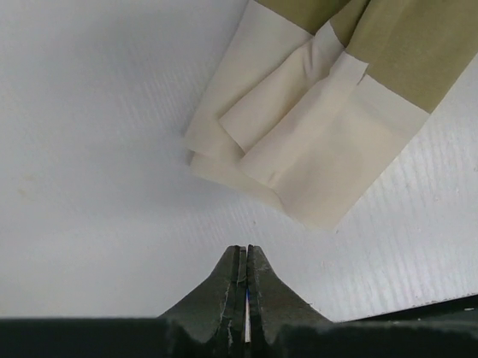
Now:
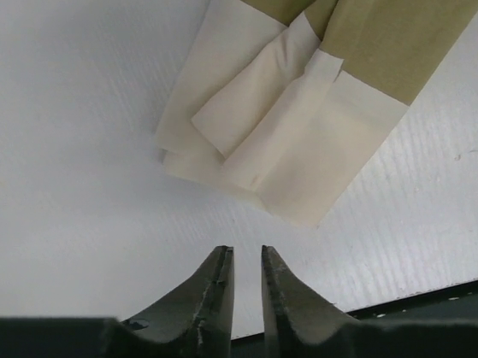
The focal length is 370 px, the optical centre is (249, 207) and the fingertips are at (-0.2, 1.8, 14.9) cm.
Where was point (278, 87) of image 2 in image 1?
[302, 88]
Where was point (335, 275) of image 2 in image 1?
[352, 281]
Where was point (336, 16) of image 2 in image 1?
[364, 21]
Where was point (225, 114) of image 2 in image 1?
[251, 115]
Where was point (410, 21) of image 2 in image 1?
[434, 33]
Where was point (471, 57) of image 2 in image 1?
out of view
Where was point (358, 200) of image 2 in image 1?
[378, 207]
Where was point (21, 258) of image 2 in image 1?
[47, 254]
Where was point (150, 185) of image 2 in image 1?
[176, 186]
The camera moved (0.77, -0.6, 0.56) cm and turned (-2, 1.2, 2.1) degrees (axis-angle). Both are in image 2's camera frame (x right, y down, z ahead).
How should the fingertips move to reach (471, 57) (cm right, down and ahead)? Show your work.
In image 1: out of view, so can't triangulate
Depth by eye ≈ 16.2 cm
Right of the camera ≈ 9.9 cm
Down from the camera ≈ -6.7 cm
Offset = (right, down, depth) − fingertips = (9.9, -6.7, 16.2) − (-0.2, 1.8, 14.9) = (10.1, -8.5, 1.3) cm
If I closed now, would that point be between the fingertips? no
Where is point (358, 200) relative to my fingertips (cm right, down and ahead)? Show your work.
In image 1: (378, 207)
Lens distortion: small
Without the rotation = (378, 207) rotated by (2, -1.2, -2.1) degrees = (369, 190)
Parallax in x = 369 − 358 = 11 px
Pixels from centre = 369 − 249 = 120 px
Depth = (focal length × move right − pixels from centre × move ahead) ÷ parallax = (370 × 0.77 − 120 × 0.56) ÷ 11 = (284.9 − 67.2) ÷ 11 = 217.7 ÷ 11 = 19.8 cm
Right of the camera = (x − centre x) × depth ÷ focal length = (358 − 249) × 19.8 ÷ 370 = 5.8 cm
Down from the camera = (y − centre y) × depth ÷ focal length = (200 − 207) × 19.8 ÷ 370 = -0.4 cm
Offset = (right, down, depth) − fingertips = (5.8, -0.4, 19.8) − (-0.2, 1.8, 14.9) = (6.0, -2.2, 4.9) cm
If I closed now, would that point be between the fingertips? no
